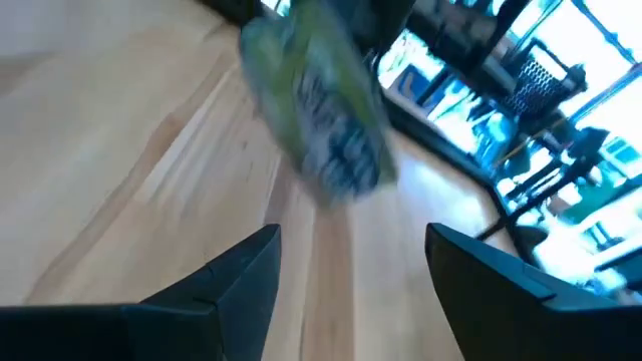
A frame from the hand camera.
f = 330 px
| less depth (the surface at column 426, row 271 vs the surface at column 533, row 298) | The surface at column 533, row 298. |
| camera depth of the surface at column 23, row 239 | 16 cm. |
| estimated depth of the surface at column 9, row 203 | 16 cm. |
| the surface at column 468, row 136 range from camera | 335 cm. |
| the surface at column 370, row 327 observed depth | 25 cm. |
